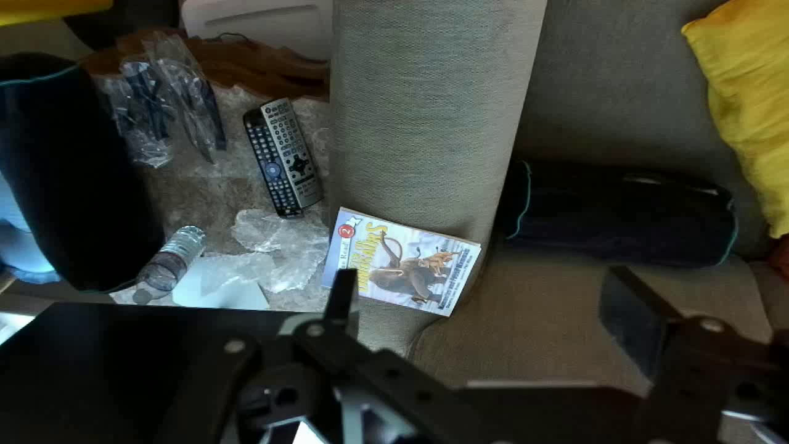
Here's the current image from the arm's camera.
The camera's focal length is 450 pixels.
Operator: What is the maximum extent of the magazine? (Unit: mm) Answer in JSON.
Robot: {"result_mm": 236}
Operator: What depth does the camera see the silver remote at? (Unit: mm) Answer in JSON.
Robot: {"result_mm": 739}
